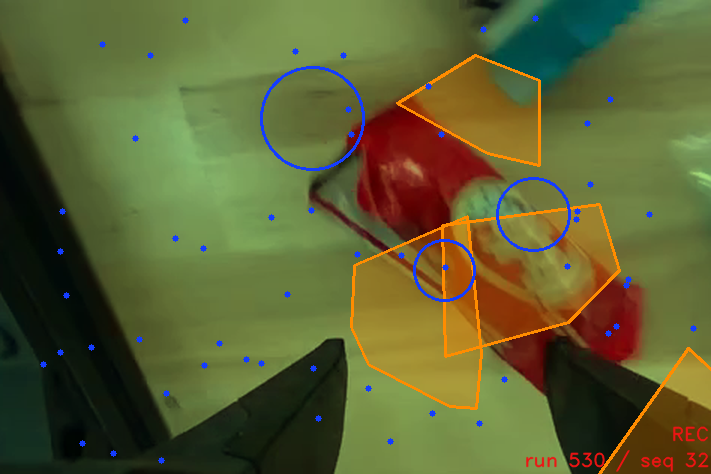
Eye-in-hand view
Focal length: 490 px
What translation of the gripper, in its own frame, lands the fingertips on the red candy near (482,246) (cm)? 0.7 right, then 2.5 up, then 0.4 forward
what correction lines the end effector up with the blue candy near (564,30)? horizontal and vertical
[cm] 2.0 right, then 6.7 up
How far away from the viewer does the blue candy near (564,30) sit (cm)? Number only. 9.0
